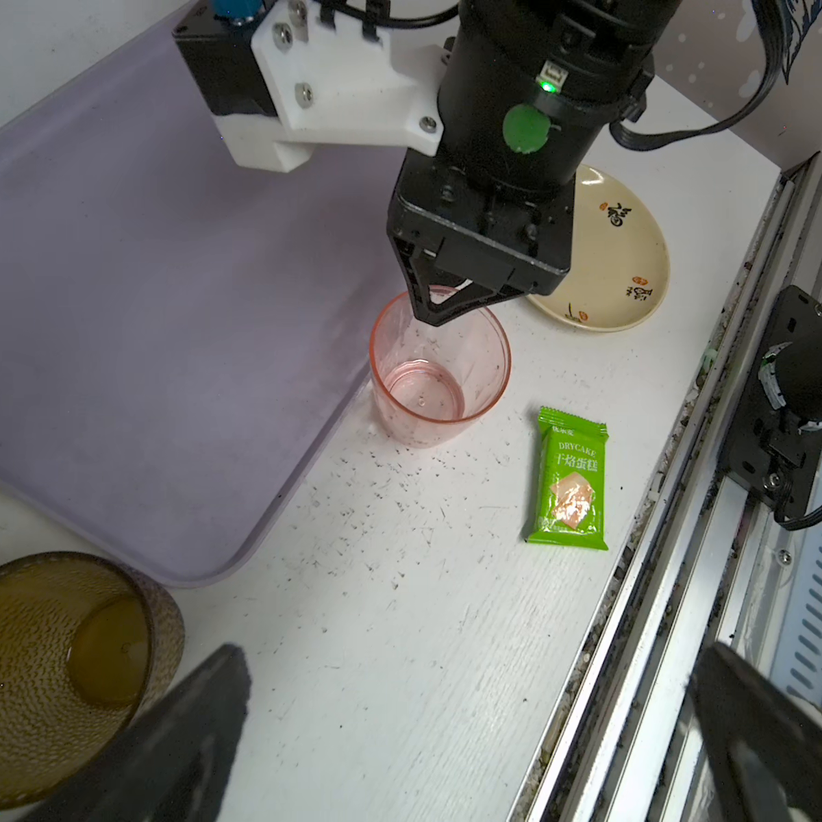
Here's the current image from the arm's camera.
Suppose someone pokes the cream plate at (612, 289) so it slides left in the picture; does it go away from the centre or toward the centre of the frame? -> toward the centre
From the camera's view, to sweep the green snack packet at (571, 481) away from the gripper, do you sweep to the left? -> no
Turning the camera which way, left or right, would succeed in moving the lilac tray at (105, 309) toward the centre of the frame? -> left
